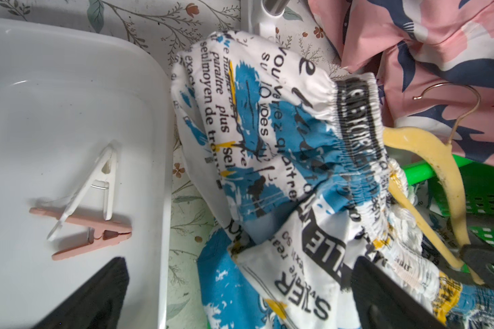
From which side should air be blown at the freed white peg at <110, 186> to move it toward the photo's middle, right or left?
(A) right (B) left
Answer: (B) left
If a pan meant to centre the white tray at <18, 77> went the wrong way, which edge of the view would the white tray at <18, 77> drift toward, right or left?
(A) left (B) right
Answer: (A) left
